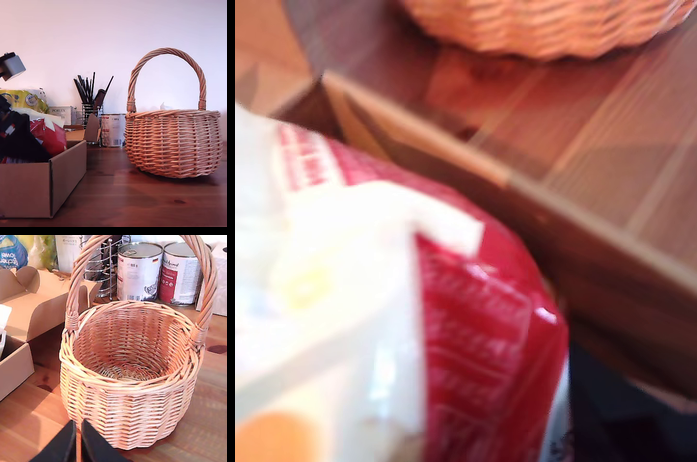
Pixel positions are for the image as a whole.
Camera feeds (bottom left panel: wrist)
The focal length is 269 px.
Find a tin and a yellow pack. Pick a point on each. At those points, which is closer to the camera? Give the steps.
Tin: pixel (139, 271), depth ≈ 60.4 cm
Yellow pack: pixel (11, 249), depth ≈ 78.2 cm
Depths: 60.4 < 78.2
Closer to the camera: tin
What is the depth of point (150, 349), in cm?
45.9
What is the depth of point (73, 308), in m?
0.352
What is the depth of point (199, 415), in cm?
40.2
